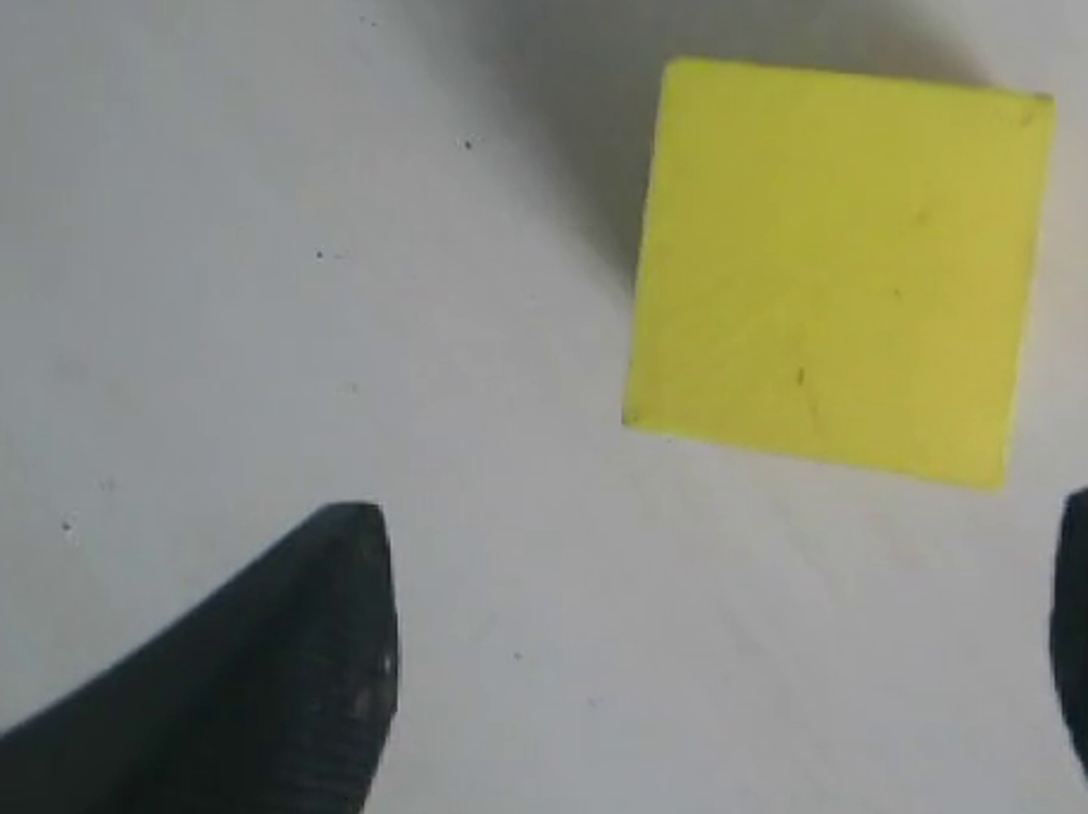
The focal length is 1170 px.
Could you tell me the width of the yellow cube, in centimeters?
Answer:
5.9 centimetres.
